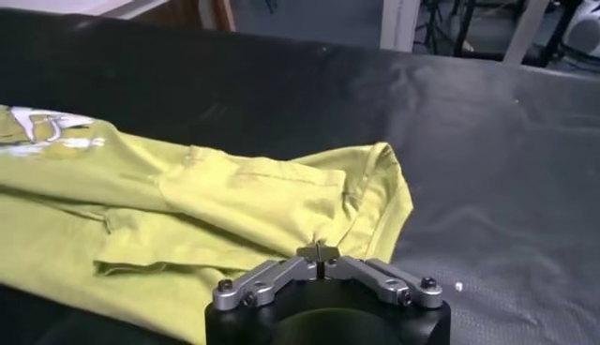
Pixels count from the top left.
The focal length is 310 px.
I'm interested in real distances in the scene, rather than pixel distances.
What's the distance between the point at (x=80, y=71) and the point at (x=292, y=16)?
Around 107.3 inches
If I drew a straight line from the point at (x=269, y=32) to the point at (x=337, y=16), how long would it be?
Around 26.1 inches
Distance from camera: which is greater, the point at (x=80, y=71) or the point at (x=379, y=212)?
The point at (x=80, y=71)
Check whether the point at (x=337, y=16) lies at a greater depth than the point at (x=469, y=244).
Yep
